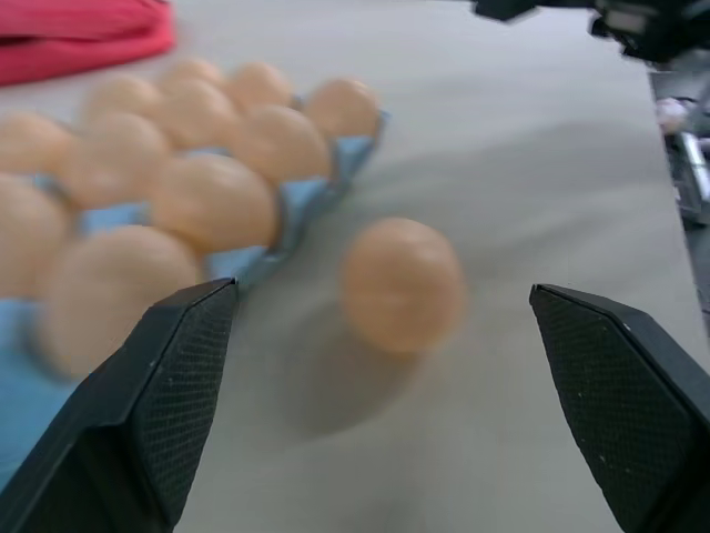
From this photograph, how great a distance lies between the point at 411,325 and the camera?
0.417ft

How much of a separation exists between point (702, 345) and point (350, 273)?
0.121 m

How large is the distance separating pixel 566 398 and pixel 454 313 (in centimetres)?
4.7

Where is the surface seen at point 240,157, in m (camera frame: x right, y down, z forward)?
(-0.049, -0.048, 0.189)

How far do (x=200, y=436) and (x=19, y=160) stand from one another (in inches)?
6.99

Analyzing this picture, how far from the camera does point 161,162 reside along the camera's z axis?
0.171 metres

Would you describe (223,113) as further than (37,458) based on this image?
Yes

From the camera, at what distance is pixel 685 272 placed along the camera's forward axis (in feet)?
0.598

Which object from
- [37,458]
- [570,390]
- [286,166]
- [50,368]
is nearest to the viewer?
[37,458]

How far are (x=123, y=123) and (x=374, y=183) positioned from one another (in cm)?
12.5

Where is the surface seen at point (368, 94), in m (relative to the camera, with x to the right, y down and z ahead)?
(0.008, -0.090, 0.228)

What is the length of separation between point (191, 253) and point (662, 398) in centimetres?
13.1

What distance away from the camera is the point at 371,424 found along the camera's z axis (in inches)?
5.15

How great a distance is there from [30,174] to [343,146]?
5.41 inches

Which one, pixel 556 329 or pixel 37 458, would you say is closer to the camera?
pixel 37 458

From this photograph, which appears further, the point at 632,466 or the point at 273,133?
the point at 273,133

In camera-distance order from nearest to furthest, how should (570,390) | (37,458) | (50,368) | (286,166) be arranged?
1. (37,458)
2. (570,390)
3. (50,368)
4. (286,166)

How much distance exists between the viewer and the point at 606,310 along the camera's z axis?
7.5 centimetres

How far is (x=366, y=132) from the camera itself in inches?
8.84

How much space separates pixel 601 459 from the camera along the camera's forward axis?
73 mm

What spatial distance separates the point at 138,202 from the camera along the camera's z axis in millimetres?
165

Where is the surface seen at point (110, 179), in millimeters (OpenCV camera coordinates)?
(-91, -33, 163)

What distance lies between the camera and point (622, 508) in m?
0.068
